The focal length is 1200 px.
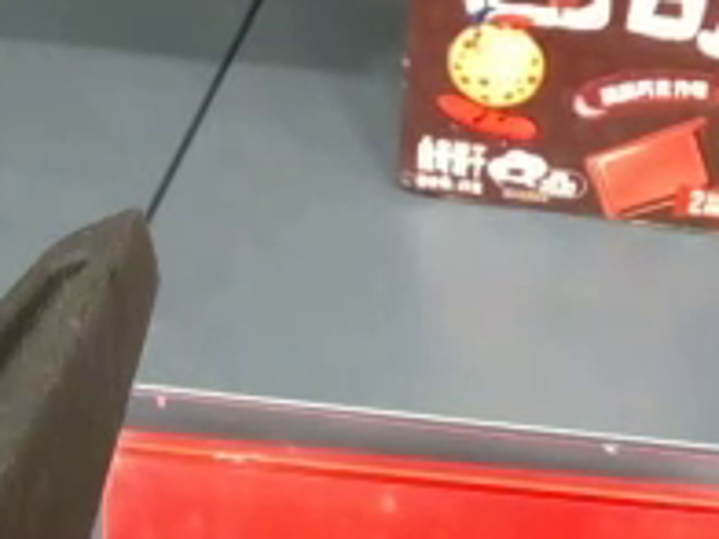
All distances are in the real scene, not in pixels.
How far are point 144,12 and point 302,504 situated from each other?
176 mm

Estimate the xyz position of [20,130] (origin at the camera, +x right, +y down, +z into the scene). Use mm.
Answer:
(-81, -34, 307)

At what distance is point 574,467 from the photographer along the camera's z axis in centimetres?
22.8

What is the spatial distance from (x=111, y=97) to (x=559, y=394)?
0.15 m

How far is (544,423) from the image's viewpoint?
22.8 cm

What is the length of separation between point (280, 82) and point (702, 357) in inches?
5.55

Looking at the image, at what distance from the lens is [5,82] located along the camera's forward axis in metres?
0.32

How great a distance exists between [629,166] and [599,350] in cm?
4.8

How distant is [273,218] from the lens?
27.8 centimetres

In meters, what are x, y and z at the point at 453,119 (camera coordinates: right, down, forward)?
(0.022, -0.034, 0.272)

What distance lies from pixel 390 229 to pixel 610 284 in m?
0.05

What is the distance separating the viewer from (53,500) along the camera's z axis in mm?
101

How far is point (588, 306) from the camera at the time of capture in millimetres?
255

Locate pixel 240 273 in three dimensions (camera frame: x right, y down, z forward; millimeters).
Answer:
(-24, 1, 264)

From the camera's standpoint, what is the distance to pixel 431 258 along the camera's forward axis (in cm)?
26.8

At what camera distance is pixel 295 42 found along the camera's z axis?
34.0cm

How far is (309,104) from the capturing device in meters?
0.32

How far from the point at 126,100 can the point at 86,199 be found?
41 millimetres
